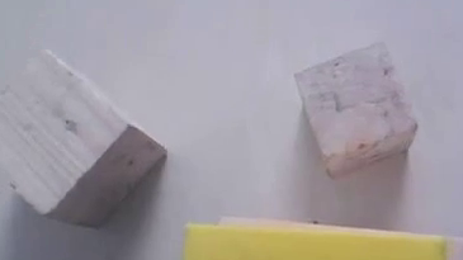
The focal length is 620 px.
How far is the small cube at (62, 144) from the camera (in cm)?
25.3
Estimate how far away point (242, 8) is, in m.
0.304
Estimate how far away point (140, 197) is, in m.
0.289
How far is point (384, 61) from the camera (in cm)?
25.1
